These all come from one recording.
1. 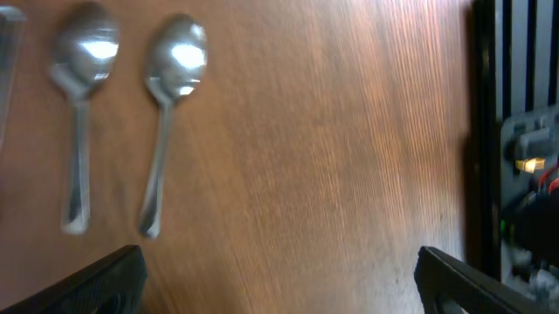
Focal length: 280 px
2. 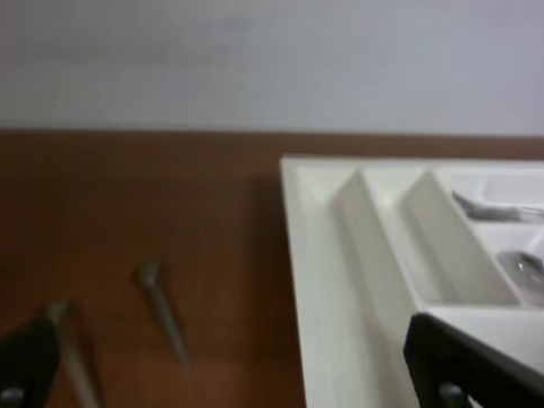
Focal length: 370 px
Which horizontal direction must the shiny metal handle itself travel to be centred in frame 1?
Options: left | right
right
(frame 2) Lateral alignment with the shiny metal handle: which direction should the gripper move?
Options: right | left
left
